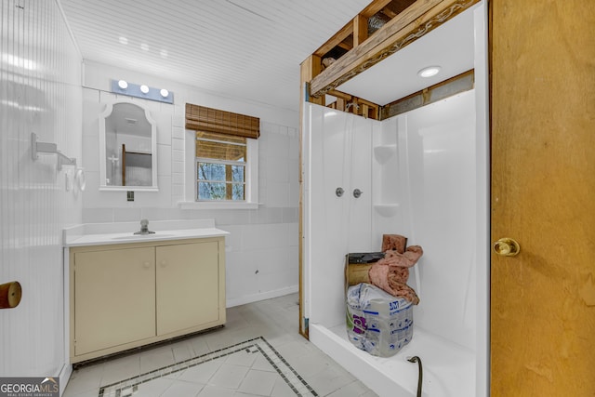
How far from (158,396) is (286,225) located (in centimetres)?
206

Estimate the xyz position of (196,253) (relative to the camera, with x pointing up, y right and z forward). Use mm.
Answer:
(-469, -862, 2105)

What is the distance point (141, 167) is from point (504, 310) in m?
2.76

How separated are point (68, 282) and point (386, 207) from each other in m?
2.50

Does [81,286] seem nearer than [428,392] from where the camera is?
No

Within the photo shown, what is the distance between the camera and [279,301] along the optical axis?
2926 mm

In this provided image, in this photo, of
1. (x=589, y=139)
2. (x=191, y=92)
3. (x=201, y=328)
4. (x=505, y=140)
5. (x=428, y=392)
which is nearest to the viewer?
(x=589, y=139)

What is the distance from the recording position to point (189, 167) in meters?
2.58

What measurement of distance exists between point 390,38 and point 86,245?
234cm

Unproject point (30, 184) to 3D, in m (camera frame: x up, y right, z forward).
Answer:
(0.06, -1.20, 1.10)

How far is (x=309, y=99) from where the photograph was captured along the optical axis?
6.74 ft

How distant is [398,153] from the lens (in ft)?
7.50

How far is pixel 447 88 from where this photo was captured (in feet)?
6.48

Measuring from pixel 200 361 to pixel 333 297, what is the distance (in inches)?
43.8

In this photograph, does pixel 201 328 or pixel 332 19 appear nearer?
pixel 332 19

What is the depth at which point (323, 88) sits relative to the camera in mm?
1915

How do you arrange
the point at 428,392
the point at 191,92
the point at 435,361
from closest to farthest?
the point at 428,392 < the point at 435,361 < the point at 191,92

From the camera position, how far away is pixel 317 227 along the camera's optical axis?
2029 mm

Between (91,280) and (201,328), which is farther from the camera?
(201,328)

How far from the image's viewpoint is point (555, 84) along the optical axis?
0.79 meters

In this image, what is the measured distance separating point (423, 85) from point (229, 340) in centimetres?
266

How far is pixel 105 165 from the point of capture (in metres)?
2.20

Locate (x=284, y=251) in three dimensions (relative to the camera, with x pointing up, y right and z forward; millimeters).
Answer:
(-686, -174, 3186)
